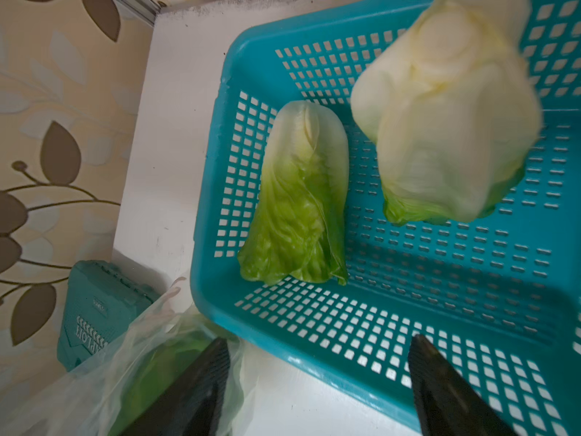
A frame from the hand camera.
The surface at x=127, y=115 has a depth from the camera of 0.583 m.
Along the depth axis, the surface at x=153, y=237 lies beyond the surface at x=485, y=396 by 0.321 m.
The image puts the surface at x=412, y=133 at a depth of 0.116 m.
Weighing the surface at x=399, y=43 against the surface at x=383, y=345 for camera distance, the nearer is the surface at x=399, y=43.
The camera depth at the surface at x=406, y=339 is 0.197 m.
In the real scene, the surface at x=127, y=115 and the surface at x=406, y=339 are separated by 0.677 m, point to point.
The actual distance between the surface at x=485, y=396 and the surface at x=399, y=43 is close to 0.207 m.
